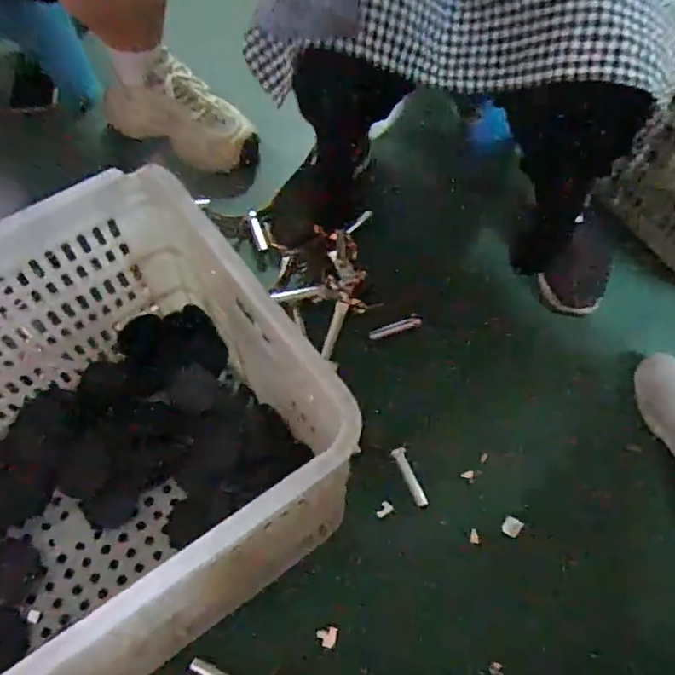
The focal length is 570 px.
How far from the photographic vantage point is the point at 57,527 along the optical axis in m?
0.675

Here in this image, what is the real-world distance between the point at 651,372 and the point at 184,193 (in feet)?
2.032

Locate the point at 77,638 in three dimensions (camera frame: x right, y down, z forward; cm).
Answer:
(-16.2, 18.7, 35.7)

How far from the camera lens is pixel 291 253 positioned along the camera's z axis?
857mm

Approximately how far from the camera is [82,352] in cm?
70.4

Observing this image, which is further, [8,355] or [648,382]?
[648,382]

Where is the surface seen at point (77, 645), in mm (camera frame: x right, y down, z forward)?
(-161, 191, 356)

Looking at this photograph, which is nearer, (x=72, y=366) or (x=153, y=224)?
(x=153, y=224)

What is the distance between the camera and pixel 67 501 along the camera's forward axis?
0.684 meters

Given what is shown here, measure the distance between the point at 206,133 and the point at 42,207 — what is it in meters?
0.464

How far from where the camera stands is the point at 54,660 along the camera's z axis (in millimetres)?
355

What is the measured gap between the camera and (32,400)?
28.45 inches

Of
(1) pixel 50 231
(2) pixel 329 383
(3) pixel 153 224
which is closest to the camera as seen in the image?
(2) pixel 329 383

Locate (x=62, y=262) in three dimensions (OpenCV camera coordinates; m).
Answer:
(-0.283, -0.078, 0.592)

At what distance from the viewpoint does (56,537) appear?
670 millimetres

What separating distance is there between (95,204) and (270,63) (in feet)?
0.723

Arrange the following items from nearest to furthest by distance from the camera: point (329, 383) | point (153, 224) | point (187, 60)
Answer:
point (329, 383) < point (153, 224) < point (187, 60)

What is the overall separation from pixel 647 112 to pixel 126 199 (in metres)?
0.687

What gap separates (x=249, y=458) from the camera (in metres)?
0.714

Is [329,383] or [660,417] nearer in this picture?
[329,383]

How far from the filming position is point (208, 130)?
36.74 inches

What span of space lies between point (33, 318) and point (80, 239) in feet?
0.375

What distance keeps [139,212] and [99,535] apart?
368 mm
